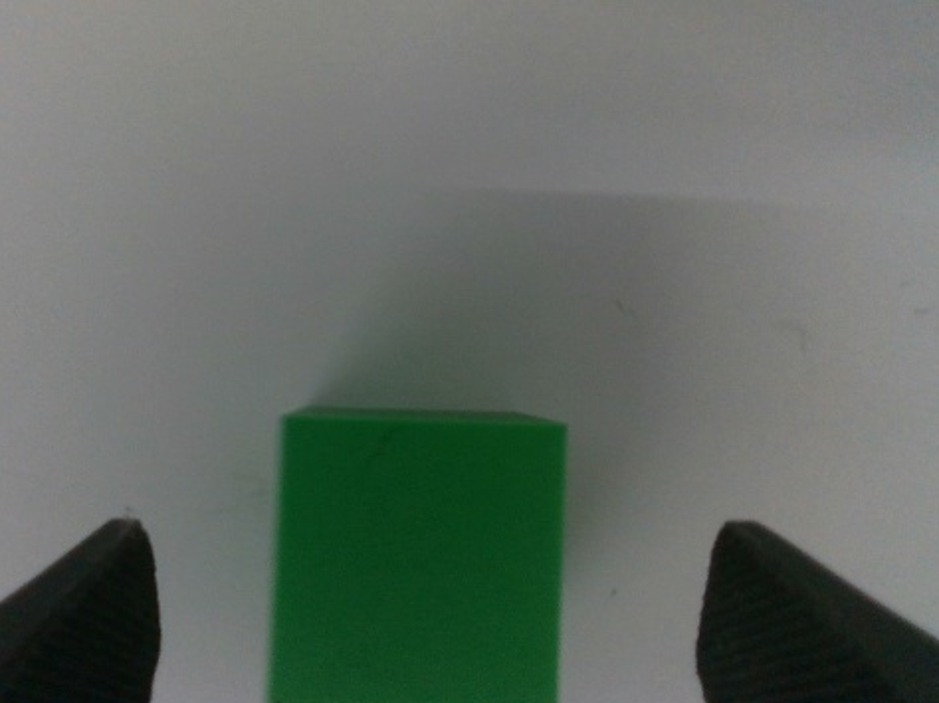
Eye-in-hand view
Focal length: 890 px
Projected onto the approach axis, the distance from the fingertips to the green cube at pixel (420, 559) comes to 32 mm.
